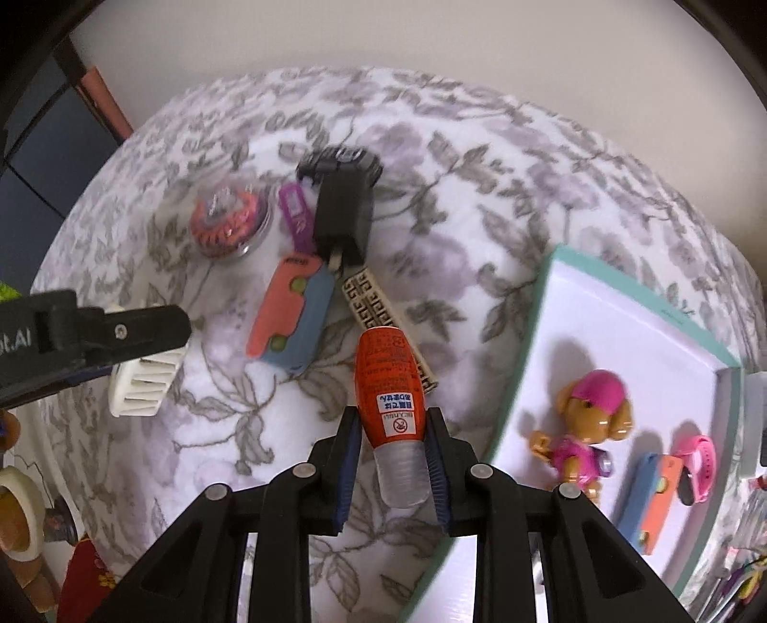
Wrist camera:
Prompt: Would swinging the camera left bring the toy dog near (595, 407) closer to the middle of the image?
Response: No

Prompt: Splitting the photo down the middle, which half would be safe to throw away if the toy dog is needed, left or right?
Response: Left

